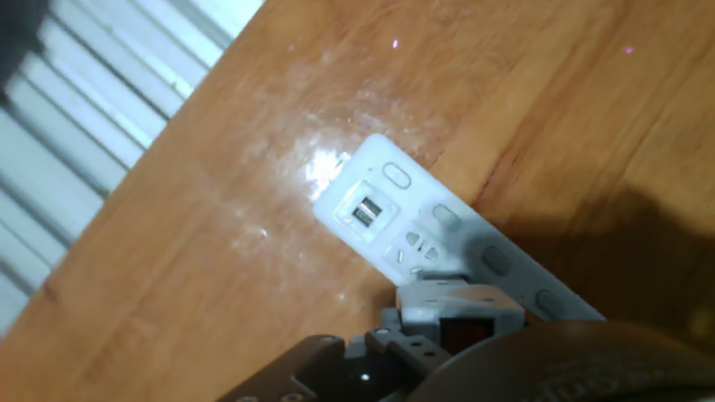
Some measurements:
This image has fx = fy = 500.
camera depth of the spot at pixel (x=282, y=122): 14 inches.
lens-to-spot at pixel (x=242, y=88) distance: 14 inches.
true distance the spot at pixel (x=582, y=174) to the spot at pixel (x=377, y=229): 6 inches.
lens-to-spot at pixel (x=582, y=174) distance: 14 inches.
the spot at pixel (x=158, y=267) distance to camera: 14 inches.
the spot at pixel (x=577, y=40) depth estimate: 14 inches.
